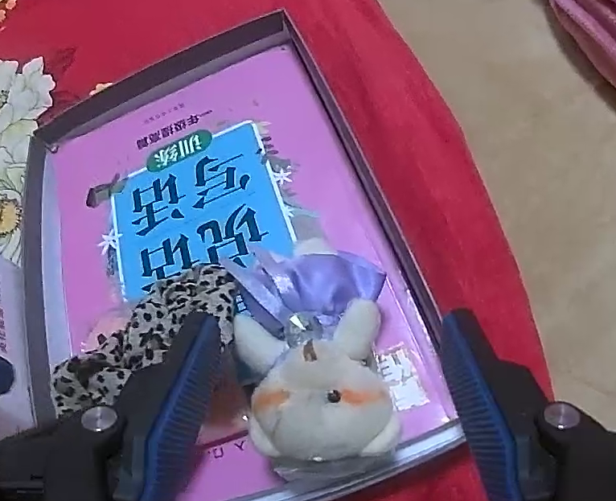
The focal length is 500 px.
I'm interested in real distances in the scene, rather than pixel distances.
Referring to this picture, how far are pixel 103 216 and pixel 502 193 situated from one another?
0.263 m

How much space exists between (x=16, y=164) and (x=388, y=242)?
33.1cm

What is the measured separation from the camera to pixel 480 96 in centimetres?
30.0

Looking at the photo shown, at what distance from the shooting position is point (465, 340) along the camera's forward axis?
0.353ft

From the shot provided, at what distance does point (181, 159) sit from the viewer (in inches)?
12.90

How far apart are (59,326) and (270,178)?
172 mm

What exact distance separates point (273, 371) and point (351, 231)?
0.103m

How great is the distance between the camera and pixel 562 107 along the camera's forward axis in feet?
0.921

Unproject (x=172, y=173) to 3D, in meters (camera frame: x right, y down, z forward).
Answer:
(-0.093, -0.051, 0.324)

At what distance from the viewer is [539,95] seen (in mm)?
288

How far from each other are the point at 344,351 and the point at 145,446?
12.1 centimetres

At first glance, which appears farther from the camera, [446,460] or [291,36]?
[291,36]

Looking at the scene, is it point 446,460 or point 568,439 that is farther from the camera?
point 446,460

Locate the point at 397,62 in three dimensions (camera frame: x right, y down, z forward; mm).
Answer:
(60, -127, 313)

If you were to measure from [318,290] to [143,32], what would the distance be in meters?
0.334

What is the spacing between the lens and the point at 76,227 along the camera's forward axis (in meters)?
0.328

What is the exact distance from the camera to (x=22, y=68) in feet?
1.429

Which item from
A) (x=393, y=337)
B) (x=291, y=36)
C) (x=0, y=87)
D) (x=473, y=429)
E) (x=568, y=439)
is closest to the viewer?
(x=568, y=439)

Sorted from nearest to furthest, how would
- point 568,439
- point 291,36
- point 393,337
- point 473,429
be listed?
1. point 568,439
2. point 473,429
3. point 393,337
4. point 291,36

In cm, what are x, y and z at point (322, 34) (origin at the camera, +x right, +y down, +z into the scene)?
(0.9, -16.0, 34.4)

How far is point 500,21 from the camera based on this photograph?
0.325m

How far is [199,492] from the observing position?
0.234 metres

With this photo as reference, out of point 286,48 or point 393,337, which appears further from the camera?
point 286,48
